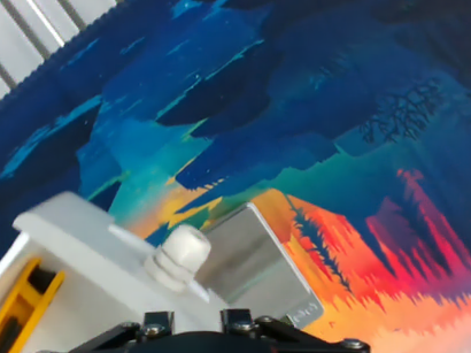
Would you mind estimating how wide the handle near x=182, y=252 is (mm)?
Maybe 23mm.
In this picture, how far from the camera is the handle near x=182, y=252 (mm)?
About 282mm from the camera.
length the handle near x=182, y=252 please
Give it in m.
Somewhere around 0.036m.
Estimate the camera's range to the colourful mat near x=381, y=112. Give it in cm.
The camera is 42.0cm from the colourful mat near x=381, y=112.
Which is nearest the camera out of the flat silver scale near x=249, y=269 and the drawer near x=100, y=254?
The drawer is closer.
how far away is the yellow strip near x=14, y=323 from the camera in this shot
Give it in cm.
It's roughly 33.1cm from the lens.
